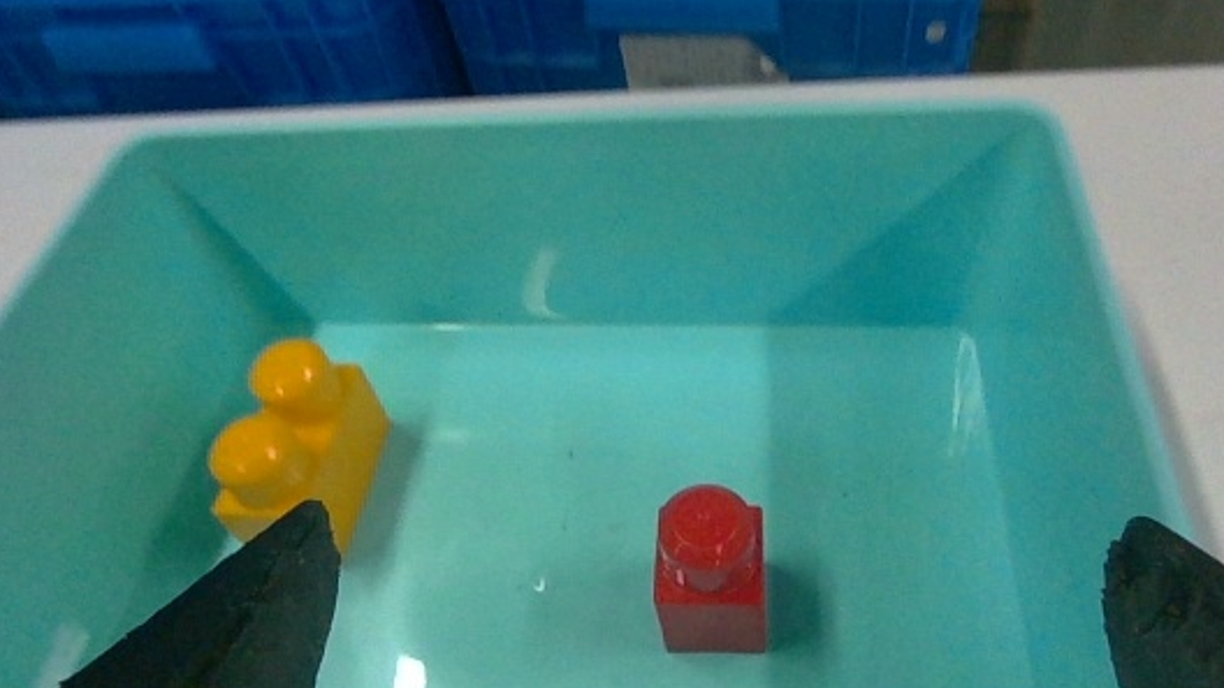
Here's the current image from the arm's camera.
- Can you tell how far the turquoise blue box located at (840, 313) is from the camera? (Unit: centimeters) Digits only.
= 34.4
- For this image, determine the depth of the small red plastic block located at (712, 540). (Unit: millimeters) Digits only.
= 242
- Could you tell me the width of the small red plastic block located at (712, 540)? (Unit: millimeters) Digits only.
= 30
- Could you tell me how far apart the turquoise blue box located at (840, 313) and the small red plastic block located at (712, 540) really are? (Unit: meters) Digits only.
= 0.131
